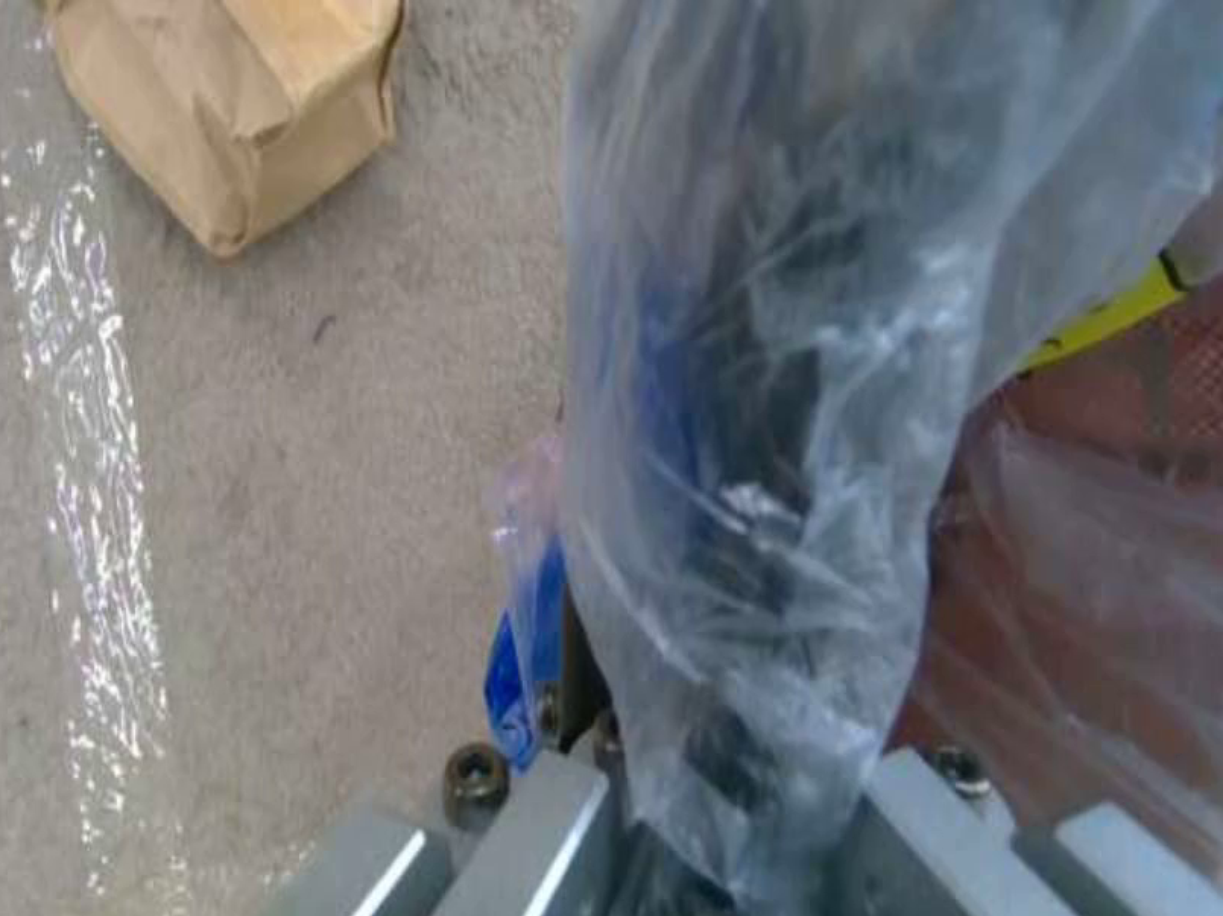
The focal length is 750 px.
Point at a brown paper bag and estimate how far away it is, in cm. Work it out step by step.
Location: (243, 108)
Endpoints: (102, 128), (392, 128)
Apparent span = 392 − 102 = 290 px
True span ≈ 12.2 cm
Depth = focal length × true span ÷ apparent span = 750 × 12.2 ÷ 290 = 31.6 cm
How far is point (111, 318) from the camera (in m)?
0.34
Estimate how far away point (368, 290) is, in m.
0.37
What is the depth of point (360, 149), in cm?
34.3
